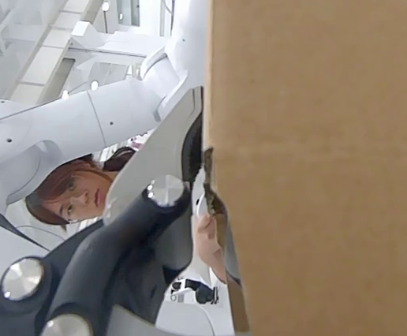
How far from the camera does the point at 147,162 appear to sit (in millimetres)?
97

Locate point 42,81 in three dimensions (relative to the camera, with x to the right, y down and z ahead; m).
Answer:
(-2.257, -1.211, 5.187)

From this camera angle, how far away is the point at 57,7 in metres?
5.626

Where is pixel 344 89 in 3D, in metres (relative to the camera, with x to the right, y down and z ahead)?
(0.027, -0.015, 0.069)

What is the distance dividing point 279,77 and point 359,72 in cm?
1.6

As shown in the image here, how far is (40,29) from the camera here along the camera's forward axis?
211.80 inches

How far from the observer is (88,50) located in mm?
5479

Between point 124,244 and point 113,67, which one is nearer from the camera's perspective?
point 124,244

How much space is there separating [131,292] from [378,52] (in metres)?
0.068

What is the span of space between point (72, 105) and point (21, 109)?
2.45 inches

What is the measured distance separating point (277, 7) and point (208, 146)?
0.111 ft

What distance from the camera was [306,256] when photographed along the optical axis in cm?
6.2

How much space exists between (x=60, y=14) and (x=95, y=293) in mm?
6445

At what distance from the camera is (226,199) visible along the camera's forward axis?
0.214ft

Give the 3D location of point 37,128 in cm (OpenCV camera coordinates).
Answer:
(-21.4, -5.2, 49.2)

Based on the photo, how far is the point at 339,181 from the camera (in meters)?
0.064

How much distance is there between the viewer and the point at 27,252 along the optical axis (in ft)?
1.411

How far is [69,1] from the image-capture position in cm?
568.6

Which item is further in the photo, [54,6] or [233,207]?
[54,6]

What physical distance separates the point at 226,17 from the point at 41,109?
0.475 metres

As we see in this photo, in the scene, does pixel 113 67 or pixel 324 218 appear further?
pixel 113 67
